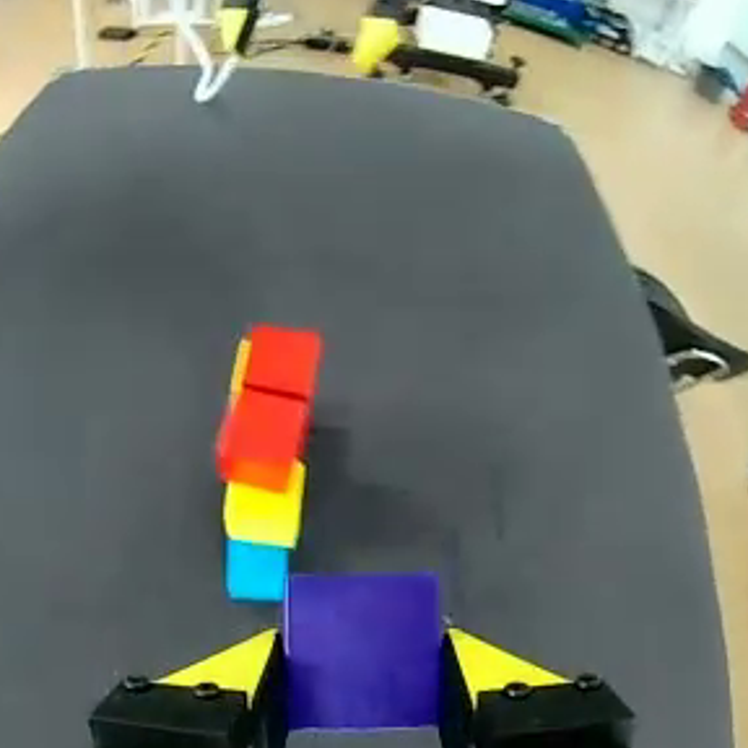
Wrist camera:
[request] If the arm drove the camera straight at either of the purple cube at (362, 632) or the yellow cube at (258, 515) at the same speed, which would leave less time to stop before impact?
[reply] The purple cube.
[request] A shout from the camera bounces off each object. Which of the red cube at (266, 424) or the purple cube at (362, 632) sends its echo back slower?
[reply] The red cube.
